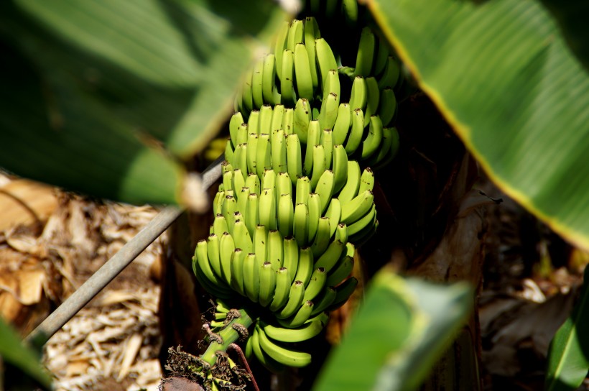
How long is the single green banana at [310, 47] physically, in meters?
0.17 metres

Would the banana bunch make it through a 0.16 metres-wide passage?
No

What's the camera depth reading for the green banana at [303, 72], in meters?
2.13 metres

